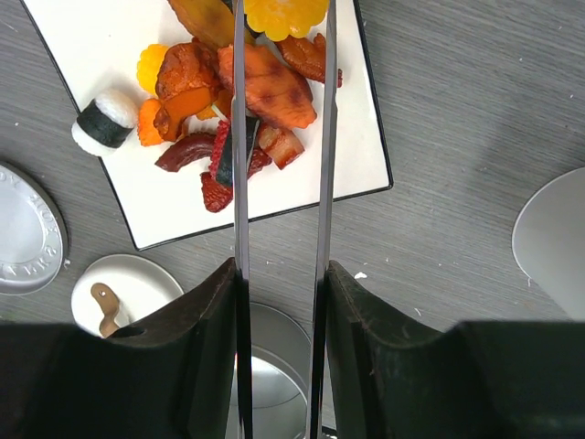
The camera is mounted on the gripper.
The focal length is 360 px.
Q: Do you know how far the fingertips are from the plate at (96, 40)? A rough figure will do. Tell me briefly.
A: Distance from the fingertips to the plate at (96, 40): 22 centimeters.
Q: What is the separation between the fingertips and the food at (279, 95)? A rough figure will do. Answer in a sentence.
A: Distance from the claw tips to the food at (279, 95) is estimated at 13 centimeters.
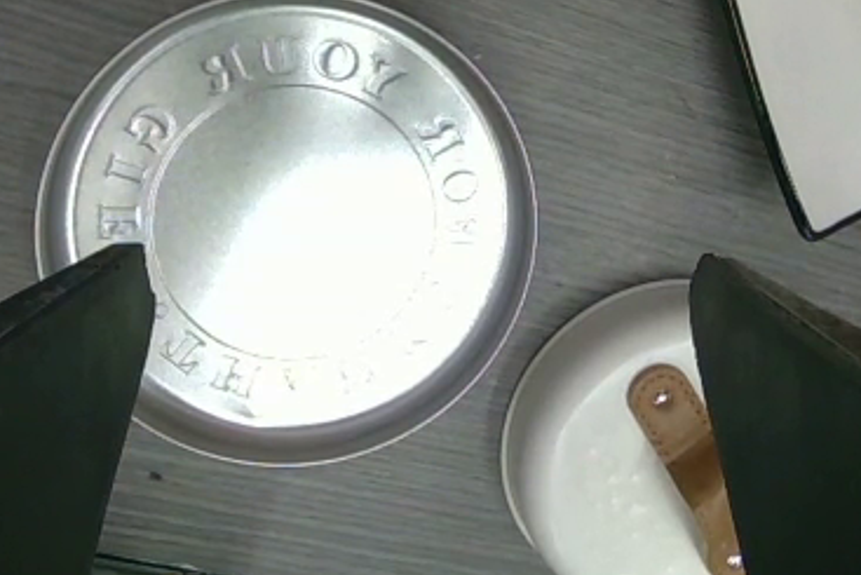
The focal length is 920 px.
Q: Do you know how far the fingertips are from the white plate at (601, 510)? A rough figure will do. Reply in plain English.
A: Distance from the fingertips to the white plate at (601, 510): 16 centimeters.
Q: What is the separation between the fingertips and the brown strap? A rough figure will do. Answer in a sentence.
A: Distance from the claw tips to the brown strap is estimated at 15 centimeters.
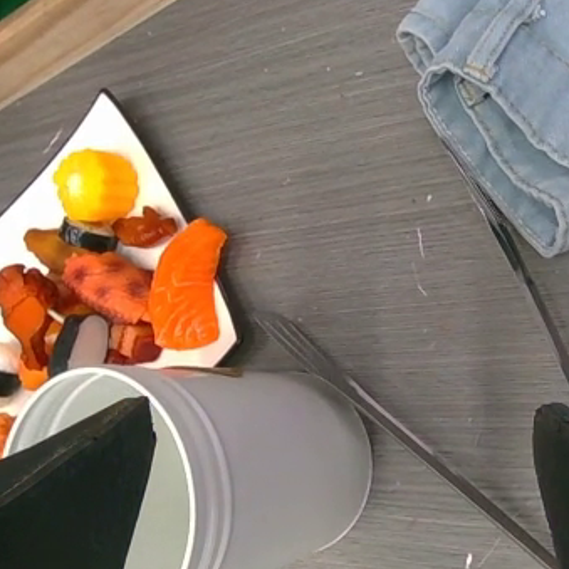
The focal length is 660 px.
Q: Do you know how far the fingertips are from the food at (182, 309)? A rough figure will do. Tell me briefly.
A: Distance from the fingertips to the food at (182, 309): 27 centimeters.
